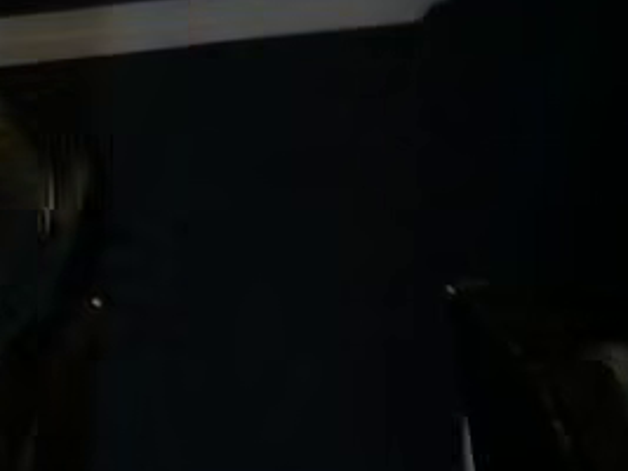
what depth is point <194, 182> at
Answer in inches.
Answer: 24.9 inches
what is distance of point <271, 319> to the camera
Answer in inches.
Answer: 25.9 inches
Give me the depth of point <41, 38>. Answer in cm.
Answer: 59.3 centimeters
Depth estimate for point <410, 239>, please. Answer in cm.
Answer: 66.7 centimeters
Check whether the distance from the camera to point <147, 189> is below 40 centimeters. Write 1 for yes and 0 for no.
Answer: 0
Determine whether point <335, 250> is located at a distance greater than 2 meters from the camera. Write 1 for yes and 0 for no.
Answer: 0
